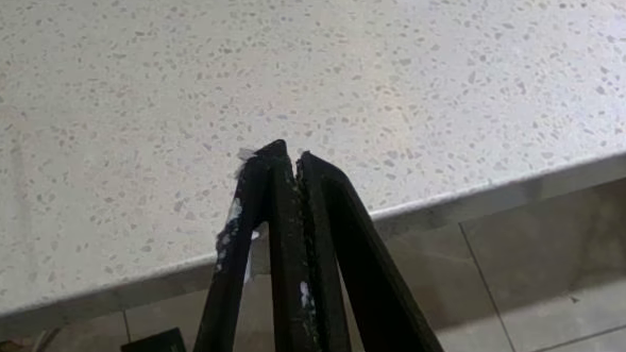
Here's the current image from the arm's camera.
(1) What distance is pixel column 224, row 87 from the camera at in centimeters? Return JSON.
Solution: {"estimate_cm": 35.0}
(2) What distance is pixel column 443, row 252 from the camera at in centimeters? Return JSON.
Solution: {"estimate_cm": 128.5}
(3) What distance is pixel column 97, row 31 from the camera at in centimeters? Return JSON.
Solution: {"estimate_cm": 35.9}
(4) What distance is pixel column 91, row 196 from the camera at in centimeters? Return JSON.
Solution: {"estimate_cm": 31.9}
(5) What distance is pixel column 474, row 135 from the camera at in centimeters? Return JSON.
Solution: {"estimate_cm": 35.0}
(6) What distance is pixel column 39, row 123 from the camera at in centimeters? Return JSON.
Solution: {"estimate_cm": 33.3}
